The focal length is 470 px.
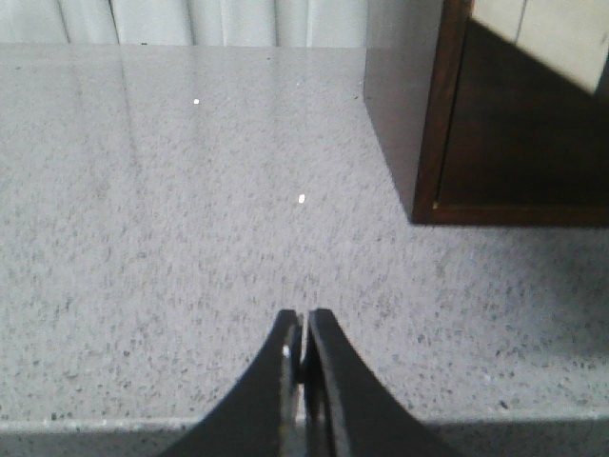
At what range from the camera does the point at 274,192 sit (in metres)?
0.308

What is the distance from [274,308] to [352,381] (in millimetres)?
134

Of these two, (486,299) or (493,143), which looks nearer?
(486,299)

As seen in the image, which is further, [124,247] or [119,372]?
[124,247]

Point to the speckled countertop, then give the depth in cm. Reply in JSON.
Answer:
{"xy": [191, 219], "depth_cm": 27.7}

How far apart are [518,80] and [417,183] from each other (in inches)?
2.77

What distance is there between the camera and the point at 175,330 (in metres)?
0.199

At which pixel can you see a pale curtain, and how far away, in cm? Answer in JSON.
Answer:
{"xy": [191, 19], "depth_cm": 67.3}

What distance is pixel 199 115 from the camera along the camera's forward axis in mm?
435

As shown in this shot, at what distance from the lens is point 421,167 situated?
0.256 m

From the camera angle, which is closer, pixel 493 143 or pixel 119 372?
pixel 119 372

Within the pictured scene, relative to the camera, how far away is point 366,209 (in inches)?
11.44

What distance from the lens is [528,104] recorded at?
0.774 feet

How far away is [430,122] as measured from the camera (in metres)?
0.243

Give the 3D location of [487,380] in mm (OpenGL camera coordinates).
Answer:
(70, -65, -180)

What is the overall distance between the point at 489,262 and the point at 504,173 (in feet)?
0.161

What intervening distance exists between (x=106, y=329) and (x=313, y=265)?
0.100 meters

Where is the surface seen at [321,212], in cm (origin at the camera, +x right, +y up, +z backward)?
(1.0, -0.2, -28.6)

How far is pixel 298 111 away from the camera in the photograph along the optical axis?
1.478 feet
